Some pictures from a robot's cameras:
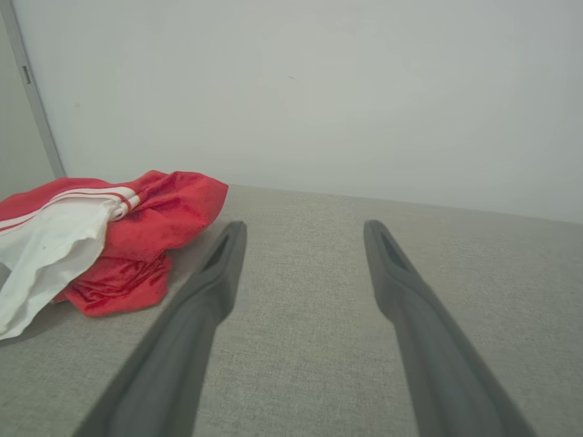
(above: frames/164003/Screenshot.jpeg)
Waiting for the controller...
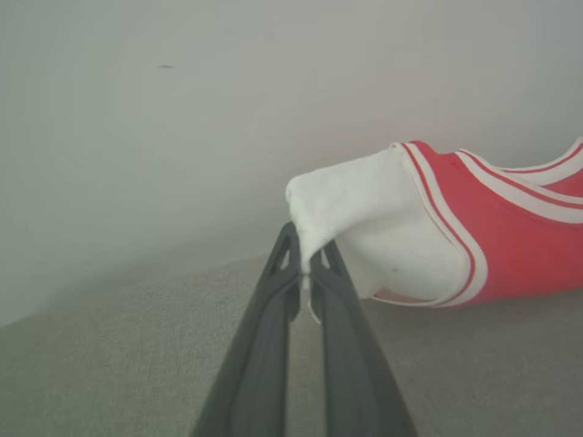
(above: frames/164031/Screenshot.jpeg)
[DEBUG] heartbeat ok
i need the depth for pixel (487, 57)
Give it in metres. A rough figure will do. Around 0.35 m.
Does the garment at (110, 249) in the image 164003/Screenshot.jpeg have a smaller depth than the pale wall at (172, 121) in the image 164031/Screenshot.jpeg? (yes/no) Yes.
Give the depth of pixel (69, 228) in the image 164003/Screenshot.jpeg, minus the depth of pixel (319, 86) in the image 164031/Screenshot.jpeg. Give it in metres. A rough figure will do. -0.10 m.
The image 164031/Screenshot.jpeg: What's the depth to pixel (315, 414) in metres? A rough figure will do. Around 0.19 m.
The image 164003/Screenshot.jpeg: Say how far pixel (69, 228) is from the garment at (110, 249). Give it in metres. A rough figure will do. Around 0.05 m.
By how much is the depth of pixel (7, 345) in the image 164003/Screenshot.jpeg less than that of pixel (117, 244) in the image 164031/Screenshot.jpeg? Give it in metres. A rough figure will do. 0.23 m.
